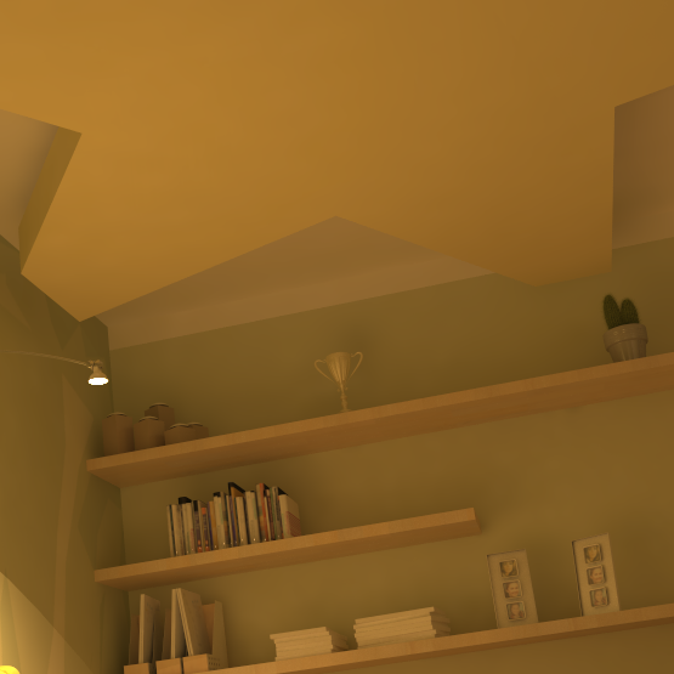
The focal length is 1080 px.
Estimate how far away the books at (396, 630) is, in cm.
362.2
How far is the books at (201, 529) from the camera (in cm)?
384.7
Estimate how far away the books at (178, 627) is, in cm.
377.4
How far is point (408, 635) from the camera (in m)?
3.608
